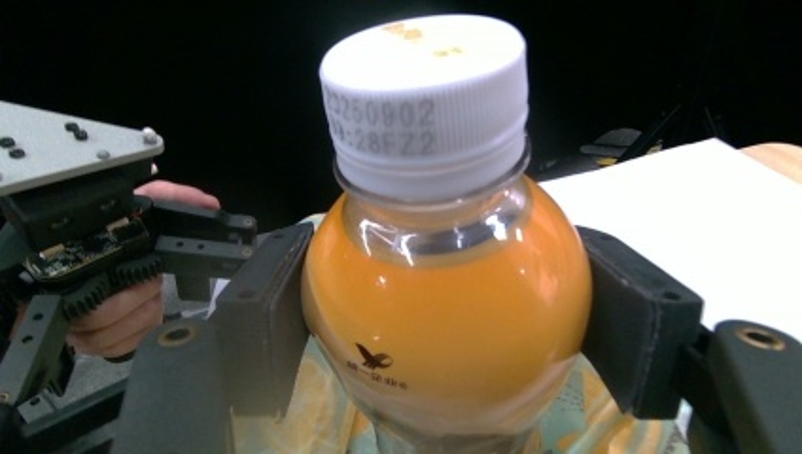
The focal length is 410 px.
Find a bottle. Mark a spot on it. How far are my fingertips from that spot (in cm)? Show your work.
Where the fingertips would meet: at (432, 250), depth ≈ 11.2 cm
Bottle: at (447, 284), depth ≈ 6.7 cm
Forward = object depth - fingertip depth = 6.7 - 11.2 = -4.5 cm
Right of the fingertips ≈ -0.1 cm
Down from the fingertips ≈ 0.3 cm
Straight-line distance = √(forward² + right² + down²) = √((-4.5)² + (-0.1)² + 0.3²) = 4.5 cm
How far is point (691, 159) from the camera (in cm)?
38.9
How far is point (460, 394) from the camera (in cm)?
6.9
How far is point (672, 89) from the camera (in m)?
1.273
